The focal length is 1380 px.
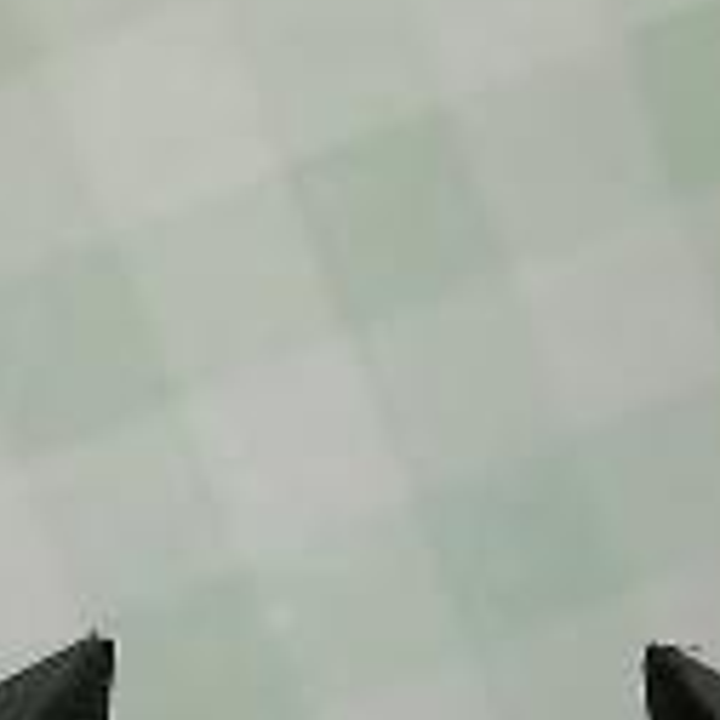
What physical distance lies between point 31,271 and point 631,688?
16.3cm

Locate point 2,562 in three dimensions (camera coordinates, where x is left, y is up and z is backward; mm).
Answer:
(79, -45, -303)

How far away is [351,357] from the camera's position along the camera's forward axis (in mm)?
305

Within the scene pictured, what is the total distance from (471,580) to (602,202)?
89 mm

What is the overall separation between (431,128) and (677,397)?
0.081 meters

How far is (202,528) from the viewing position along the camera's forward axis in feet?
0.999

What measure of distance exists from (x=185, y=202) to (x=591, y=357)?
0.313 feet

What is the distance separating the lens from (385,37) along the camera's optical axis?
304mm

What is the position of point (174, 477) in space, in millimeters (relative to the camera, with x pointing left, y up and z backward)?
(41, -26, -304)

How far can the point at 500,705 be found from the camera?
1.009ft

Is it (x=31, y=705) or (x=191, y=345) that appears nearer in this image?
(x=31, y=705)

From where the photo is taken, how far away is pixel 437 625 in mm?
307

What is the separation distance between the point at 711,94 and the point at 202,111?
0.111m

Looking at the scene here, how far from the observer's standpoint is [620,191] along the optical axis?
30.6 centimetres

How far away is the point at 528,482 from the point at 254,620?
0.069 metres

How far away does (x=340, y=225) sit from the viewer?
0.999ft

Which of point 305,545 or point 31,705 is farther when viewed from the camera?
point 305,545

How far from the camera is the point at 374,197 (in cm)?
30.5

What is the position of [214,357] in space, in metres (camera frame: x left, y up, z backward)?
(0.032, 0.001, -0.304)

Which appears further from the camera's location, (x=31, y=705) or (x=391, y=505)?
(x=391, y=505)

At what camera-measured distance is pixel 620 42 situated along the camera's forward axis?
306mm
